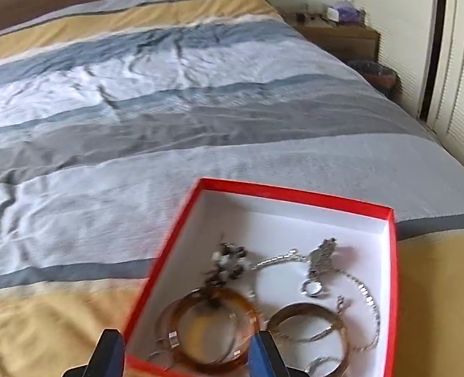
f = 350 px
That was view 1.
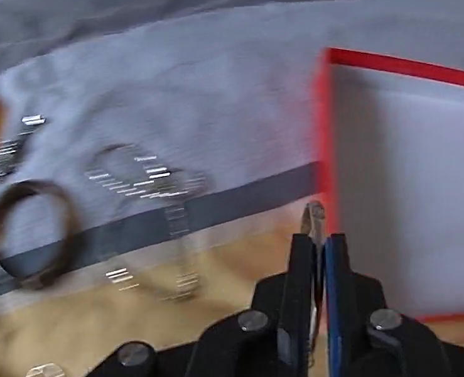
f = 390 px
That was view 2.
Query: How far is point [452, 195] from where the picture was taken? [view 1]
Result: about 40.8cm
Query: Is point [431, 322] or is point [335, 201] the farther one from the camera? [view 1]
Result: point [335, 201]
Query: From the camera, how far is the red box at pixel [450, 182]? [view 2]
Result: about 26.8cm
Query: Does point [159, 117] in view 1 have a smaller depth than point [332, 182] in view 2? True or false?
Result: false
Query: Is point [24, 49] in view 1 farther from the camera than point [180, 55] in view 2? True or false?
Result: true
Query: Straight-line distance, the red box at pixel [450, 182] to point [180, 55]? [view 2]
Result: about 24.8cm
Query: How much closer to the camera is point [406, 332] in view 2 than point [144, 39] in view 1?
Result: 101.4cm
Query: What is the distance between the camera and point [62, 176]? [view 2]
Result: about 25.8cm
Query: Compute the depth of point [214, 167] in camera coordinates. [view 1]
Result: about 45.1cm
